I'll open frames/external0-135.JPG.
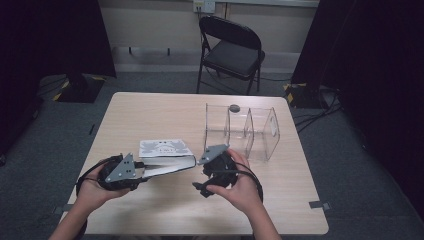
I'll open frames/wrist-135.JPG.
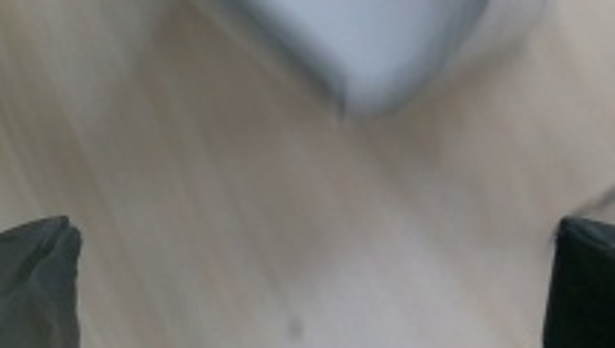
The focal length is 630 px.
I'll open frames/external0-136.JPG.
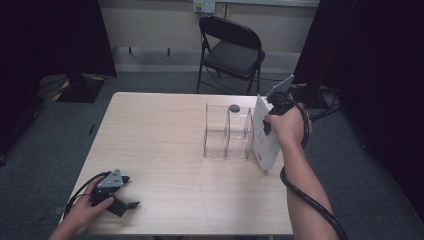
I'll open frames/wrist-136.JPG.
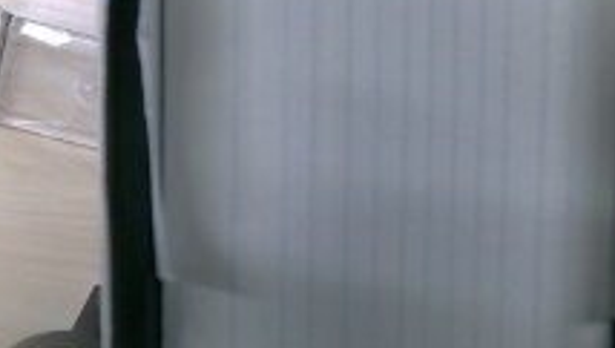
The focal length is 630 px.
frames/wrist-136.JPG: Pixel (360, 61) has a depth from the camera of 6 cm.
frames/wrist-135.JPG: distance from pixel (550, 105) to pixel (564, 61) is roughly 3 cm
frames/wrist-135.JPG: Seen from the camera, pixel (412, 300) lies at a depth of 24 cm.
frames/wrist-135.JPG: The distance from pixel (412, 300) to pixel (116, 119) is 14 cm.
